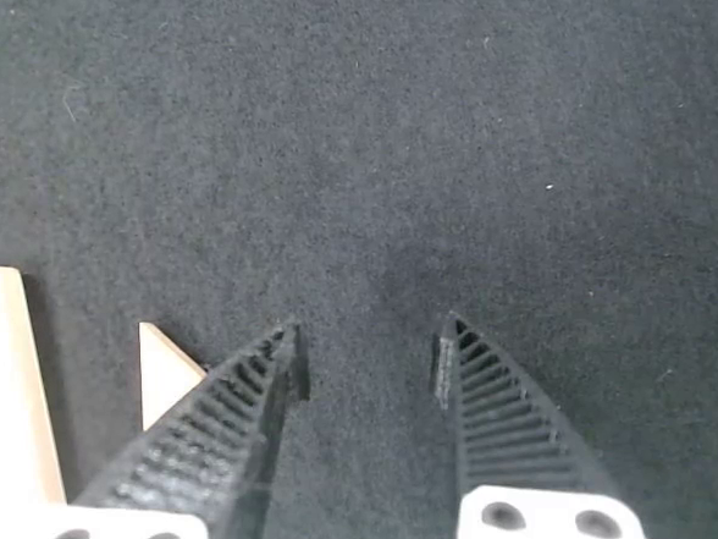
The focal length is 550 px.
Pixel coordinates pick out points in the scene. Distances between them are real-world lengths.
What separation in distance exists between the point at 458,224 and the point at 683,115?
7.0 centimetres

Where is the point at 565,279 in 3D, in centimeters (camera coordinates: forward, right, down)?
(15.7, 5.8, 0.3)

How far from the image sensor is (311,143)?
0.551 feet

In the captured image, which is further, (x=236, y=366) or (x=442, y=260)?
(x=442, y=260)

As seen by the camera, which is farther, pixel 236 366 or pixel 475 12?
pixel 475 12

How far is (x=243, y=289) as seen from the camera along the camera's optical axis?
0.166 m

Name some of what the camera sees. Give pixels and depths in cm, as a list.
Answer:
- small tan triangle [164,367]: 15.9 cm

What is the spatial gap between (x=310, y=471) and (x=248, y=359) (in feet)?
0.214

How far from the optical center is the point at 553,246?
15.8 cm

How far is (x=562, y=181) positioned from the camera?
0.525ft

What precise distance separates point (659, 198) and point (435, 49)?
78 mm

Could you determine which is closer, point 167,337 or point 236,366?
point 236,366

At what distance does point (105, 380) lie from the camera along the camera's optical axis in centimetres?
16.8

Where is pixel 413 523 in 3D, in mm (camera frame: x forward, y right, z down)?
(156, 15, 71)

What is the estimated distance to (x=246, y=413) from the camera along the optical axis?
0.313 ft

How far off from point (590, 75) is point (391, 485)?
131 millimetres

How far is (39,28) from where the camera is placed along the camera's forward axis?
0.591 ft

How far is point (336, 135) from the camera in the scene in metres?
0.168
